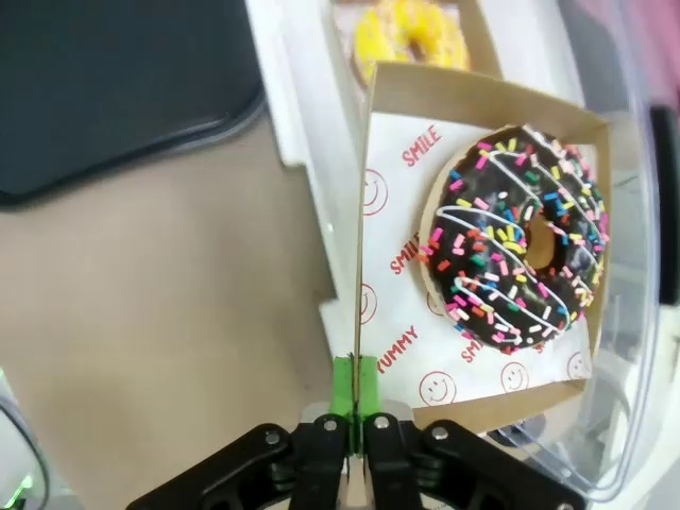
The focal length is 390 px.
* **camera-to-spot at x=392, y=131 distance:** 15.5cm.
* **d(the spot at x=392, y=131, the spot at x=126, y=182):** 19.7cm.
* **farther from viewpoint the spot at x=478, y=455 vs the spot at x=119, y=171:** The spot at x=119, y=171.
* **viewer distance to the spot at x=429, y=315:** 16.2cm.
